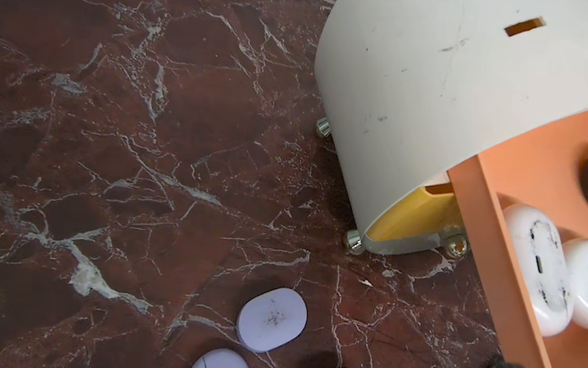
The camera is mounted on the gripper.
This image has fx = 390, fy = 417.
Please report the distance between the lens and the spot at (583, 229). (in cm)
25.4 centimetres
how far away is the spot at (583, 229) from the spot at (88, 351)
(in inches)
14.4 inches
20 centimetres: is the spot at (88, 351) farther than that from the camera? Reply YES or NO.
YES
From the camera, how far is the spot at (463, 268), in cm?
42.6 centimetres
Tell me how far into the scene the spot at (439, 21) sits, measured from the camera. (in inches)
9.1 inches
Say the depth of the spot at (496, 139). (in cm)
20.1 centimetres
